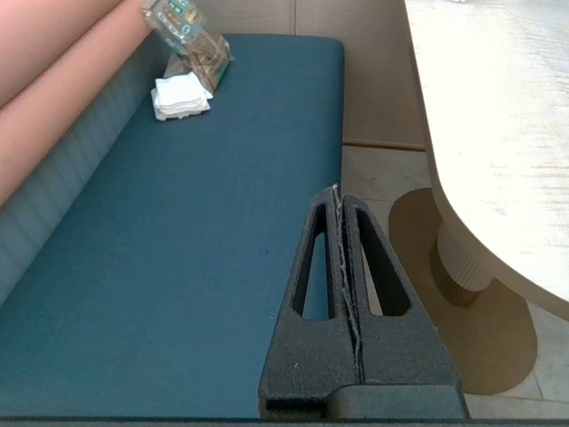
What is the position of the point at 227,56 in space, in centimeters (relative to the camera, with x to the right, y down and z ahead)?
(-16.5, -46.5, 114.5)

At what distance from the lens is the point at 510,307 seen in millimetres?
1069

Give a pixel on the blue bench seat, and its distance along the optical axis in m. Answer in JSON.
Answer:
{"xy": [187, 236], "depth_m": 0.718}

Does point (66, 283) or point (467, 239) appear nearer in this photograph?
point (467, 239)

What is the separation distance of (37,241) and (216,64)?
65.3 centimetres

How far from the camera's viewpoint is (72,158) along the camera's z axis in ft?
2.611

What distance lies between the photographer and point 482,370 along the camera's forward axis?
95.5 centimetres

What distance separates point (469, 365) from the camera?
966 millimetres

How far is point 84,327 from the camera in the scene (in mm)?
598

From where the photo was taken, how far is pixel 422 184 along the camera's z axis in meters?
1.497

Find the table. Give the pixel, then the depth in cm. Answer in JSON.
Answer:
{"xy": [543, 149], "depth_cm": 39.9}

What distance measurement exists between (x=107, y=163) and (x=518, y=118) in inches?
31.47

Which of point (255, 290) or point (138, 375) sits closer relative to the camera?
point (138, 375)

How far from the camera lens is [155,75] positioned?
1.118 m

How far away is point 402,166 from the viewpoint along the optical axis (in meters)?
1.587

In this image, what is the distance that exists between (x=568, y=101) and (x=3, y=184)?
0.774 meters

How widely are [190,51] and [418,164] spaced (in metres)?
1.015

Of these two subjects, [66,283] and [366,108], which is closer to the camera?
[66,283]

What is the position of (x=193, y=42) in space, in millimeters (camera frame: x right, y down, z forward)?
(-237, -448, 1018)
